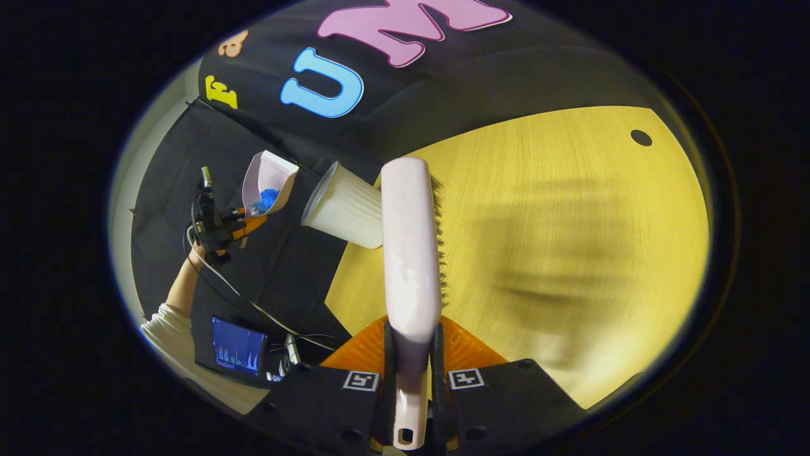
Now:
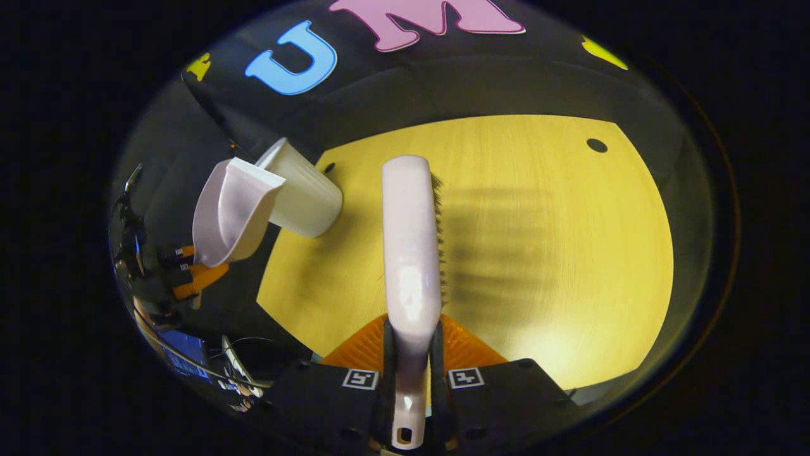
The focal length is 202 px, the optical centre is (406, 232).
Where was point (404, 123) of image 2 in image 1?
[450, 132]
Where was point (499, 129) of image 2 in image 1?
[539, 129]
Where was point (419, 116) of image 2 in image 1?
[462, 123]
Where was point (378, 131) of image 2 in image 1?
[428, 142]
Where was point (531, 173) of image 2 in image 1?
[573, 177]
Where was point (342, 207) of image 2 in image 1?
hidden
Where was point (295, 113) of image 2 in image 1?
[345, 133]
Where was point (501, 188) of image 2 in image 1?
[542, 198]
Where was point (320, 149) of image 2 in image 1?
[379, 164]
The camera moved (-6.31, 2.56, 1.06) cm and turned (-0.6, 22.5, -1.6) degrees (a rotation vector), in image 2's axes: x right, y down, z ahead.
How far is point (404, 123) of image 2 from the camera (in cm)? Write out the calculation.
Same point in image 1: (450, 132)
Lens distortion: too large to triangulate
Estimated depth ≈ 52.5 cm
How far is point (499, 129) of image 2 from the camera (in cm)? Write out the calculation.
Same point in image 1: (539, 129)
Lens distortion: too large to triangulate
Estimated depth ≈ 36.4 cm
